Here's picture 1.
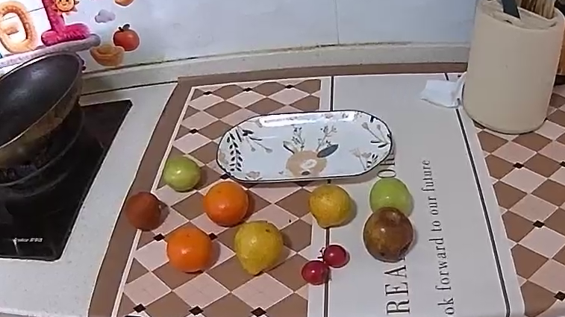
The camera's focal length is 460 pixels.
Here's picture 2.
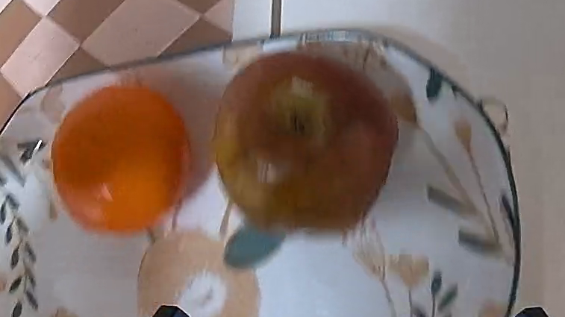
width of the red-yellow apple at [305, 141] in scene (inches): 2.3
